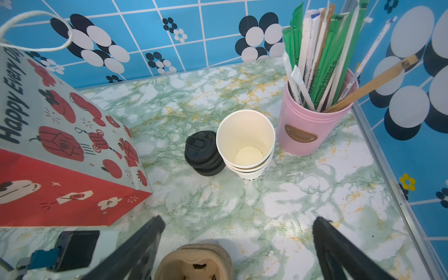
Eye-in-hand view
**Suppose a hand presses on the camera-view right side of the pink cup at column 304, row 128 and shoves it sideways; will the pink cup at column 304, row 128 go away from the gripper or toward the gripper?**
Toward the gripper.

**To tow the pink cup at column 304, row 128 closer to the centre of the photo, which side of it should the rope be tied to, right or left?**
Left.

